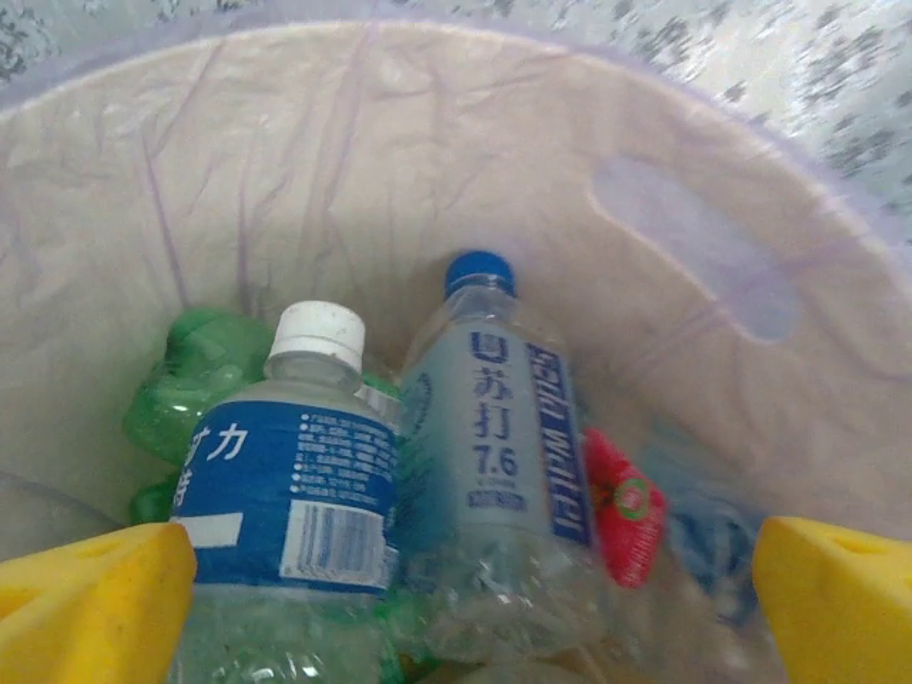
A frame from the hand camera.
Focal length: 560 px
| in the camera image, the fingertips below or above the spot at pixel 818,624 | above |
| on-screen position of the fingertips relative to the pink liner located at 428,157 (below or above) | below |
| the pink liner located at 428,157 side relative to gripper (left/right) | left |
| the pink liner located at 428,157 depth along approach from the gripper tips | 0.163 metres |
